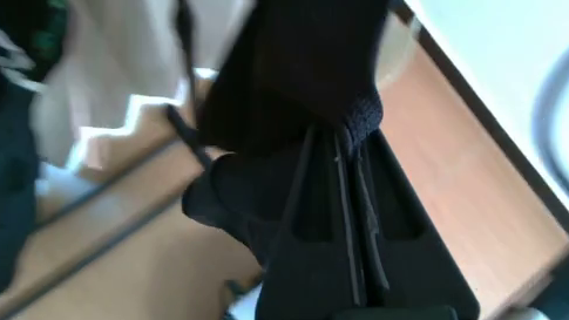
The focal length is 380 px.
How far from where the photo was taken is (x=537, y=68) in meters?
1.176

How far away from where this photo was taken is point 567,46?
106.2cm

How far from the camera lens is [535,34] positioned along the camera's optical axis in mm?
1122

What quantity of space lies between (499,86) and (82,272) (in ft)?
4.860

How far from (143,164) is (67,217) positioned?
249mm

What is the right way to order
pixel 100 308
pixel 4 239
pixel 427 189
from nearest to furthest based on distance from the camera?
pixel 4 239
pixel 100 308
pixel 427 189

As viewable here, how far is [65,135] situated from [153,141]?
0.807ft

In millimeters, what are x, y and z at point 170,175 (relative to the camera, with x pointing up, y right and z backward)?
(-45, -350, -1229)

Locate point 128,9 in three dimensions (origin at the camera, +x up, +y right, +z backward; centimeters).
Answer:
(29.7, -30.6, -77.0)

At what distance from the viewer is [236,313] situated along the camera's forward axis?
0.933m

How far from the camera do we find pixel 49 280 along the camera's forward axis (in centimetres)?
110.6

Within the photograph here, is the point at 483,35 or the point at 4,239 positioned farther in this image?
the point at 483,35

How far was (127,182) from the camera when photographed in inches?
47.40

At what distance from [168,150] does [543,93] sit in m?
1.247

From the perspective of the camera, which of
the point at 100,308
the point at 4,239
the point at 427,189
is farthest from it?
the point at 427,189

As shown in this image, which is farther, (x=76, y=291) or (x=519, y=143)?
(x=519, y=143)

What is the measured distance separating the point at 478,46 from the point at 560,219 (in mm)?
751

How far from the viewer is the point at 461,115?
1493mm

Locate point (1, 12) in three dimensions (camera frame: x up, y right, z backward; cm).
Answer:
(17.0, -32.3, -45.8)

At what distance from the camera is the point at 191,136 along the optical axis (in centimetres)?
125.1

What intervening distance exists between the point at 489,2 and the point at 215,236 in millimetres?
1158

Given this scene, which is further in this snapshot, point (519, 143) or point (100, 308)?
point (519, 143)

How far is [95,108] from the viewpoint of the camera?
1084 mm
